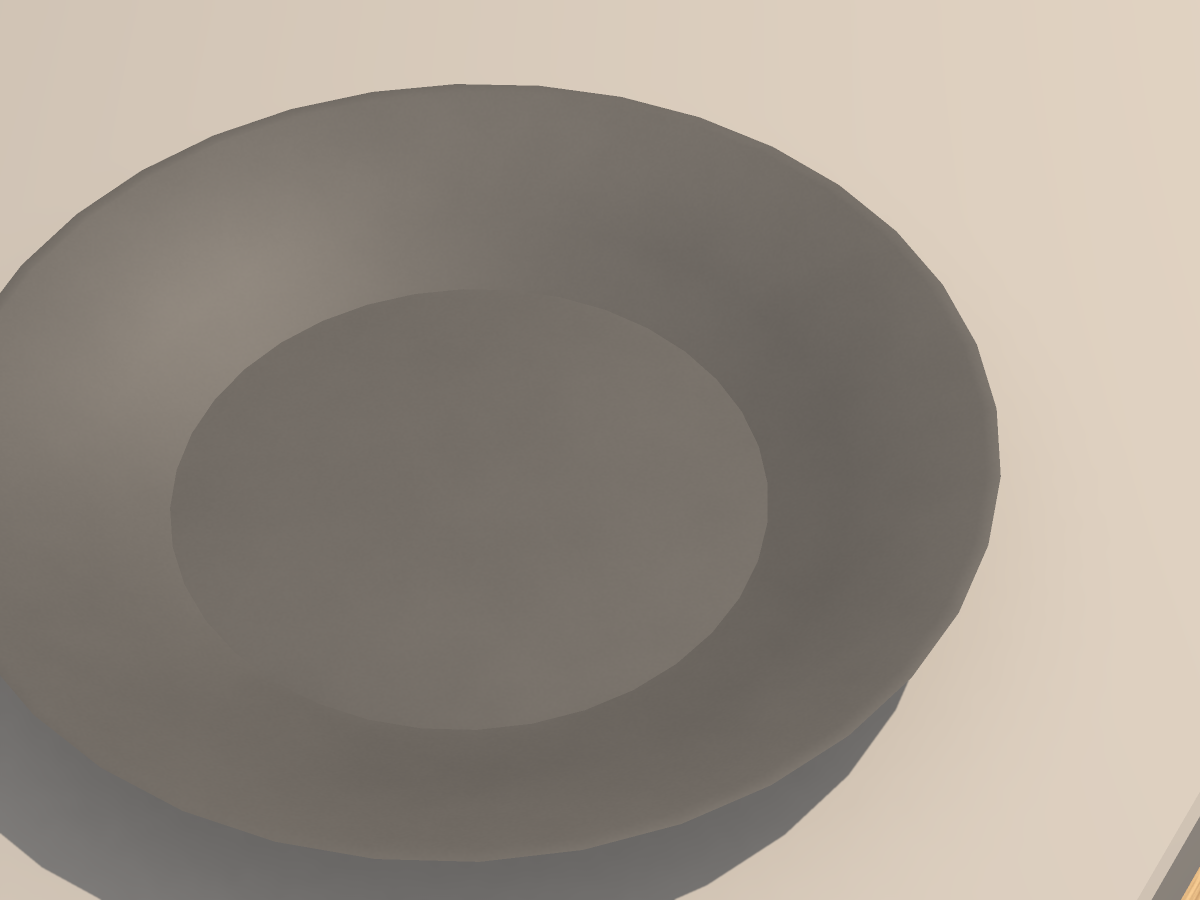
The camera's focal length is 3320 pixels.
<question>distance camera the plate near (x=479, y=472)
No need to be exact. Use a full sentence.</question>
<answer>The distance between the lens and the plate near (x=479, y=472) is 0.70 m.</answer>
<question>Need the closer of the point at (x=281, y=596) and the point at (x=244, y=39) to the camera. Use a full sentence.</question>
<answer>For the point at (x=281, y=596) versus the point at (x=244, y=39), closer to the camera is the point at (x=281, y=596).</answer>
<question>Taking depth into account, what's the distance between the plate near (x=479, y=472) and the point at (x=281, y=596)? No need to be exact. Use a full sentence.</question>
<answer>Measured in 3D, the distance from the plate near (x=479, y=472) to the point at (x=281, y=596) is 0.05 m.</answer>
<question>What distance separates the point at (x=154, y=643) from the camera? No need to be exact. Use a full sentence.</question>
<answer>The distance between the lens and the point at (x=154, y=643) is 0.66 m.</answer>
